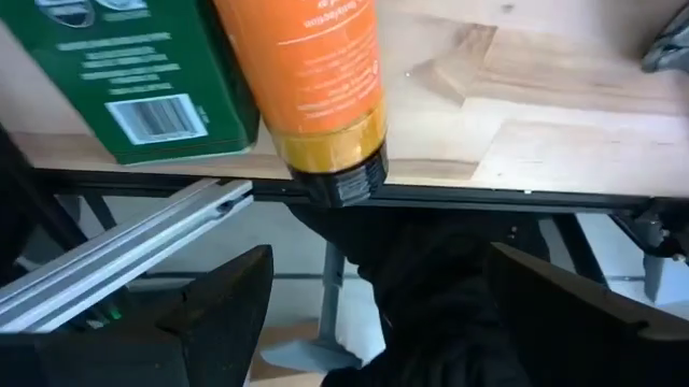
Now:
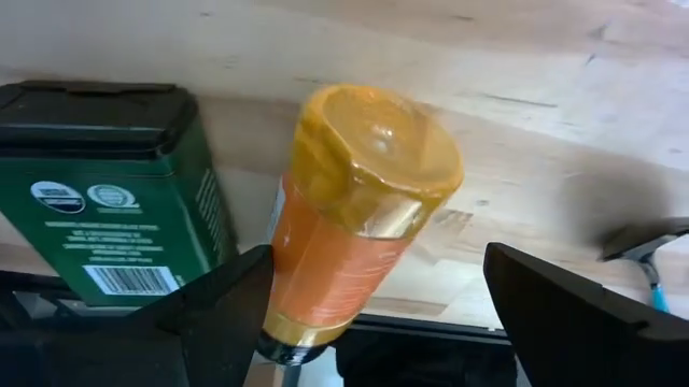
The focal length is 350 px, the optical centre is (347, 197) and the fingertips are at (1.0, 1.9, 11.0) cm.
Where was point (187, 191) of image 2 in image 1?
out of view
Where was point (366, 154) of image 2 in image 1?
out of view
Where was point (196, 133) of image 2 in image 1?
out of view
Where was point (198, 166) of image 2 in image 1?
out of view
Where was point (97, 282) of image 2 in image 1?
[123, 126]
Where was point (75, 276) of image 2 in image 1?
[102, 122]
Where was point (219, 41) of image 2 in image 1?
out of view
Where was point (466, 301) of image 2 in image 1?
[499, 155]
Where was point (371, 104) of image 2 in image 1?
out of view
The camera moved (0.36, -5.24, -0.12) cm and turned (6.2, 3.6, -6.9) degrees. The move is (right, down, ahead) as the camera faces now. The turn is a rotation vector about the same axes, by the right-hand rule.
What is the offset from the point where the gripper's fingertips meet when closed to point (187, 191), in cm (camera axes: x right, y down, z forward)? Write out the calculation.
Same point in image 1: out of view, so can't triangulate
Depth by eye ≈ 10.1 cm
Right of the camera = (x - centre x) * depth / focal length = (187 - 347) * 10.1 / 350 = -4.6 cm
Down from the camera = (y - centre y) * depth / focal length = (191 - 197) * 10.1 / 350 = -0.2 cm
Offset = (right, down, depth) - fingertips = (-4.6, -0.2, 10.1) - (1.0, 1.9, 11.0) = (-5.6, -2.1, -0.9) cm
If I closed now, would that point be between the fingertips? no
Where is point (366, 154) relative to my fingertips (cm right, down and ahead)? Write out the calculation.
Same point in image 1: out of view, so can't triangulate
Depth by eye ≈ 7.7 cm
Right of the camera = (x - centre x) * depth / focal length = (366 - 347) * 7.7 / 350 = 0.4 cm
Down from the camera = (y - centre y) * depth / focal length = (154 - 197) * 7.7 / 350 = -0.9 cm
Offset = (right, down, depth) - fingertips = (0.4, -0.9, 7.7) - (1.0, 1.9, 11.0) = (-0.6, -2.8, -3.3) cm
If I closed now, would that point be between the fingertips? no
